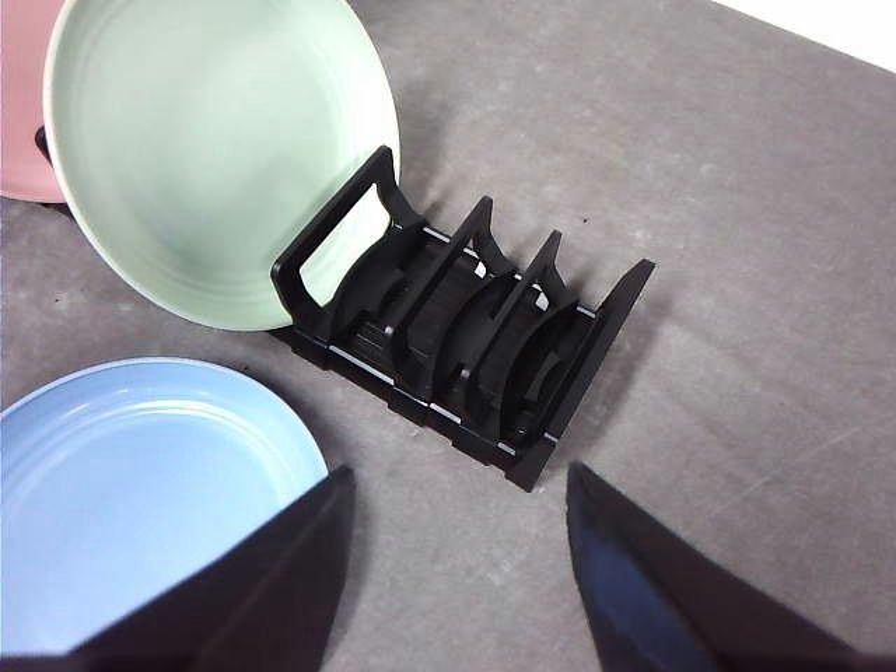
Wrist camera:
### What 3D move, in the hand's own frame, puts the fingertips on the blue plate seen at 139,506 (inches)? Digits only. Positive means right and up and forward.
-6.5, -5.0, +6.6

### What 3D move, in the hand's own frame, puts the fingertips on the green plate seen at 210,154 (inches)? Digits only. Positive means right and up and forward.
-5.2, +1.5, +9.6

